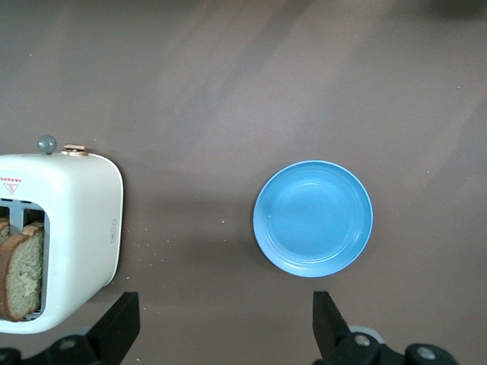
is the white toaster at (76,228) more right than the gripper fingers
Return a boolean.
False
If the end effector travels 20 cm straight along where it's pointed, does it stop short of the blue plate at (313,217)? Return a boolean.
True
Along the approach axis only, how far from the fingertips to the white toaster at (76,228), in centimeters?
20.0
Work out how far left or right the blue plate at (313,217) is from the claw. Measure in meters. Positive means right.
0.125
